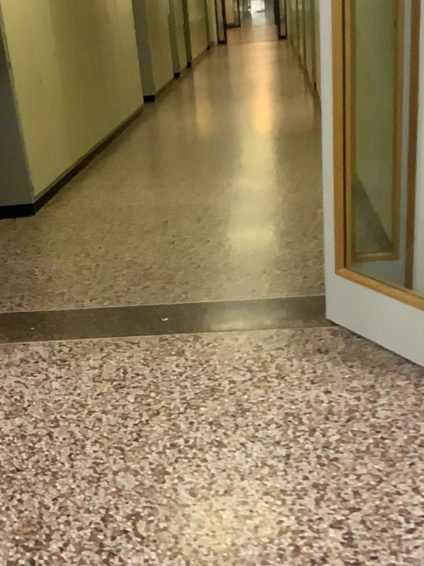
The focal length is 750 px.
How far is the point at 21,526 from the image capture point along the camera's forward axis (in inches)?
93.2

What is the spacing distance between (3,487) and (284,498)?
3.18 feet

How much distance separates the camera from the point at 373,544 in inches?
84.6

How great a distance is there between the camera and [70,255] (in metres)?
4.94

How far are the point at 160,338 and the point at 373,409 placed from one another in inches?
47.0

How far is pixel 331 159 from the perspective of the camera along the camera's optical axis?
3452mm

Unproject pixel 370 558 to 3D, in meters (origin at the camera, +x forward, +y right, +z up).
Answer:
(2.09, 0.45, -0.78)

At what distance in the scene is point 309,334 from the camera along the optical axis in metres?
3.57

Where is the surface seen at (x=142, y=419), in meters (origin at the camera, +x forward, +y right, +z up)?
(2.93, -0.27, -0.54)

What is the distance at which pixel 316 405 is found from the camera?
293cm

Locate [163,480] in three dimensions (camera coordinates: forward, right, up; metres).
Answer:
(2.54, -0.16, -0.67)

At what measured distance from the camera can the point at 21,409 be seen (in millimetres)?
3095

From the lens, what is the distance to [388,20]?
3304mm

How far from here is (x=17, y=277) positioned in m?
4.63
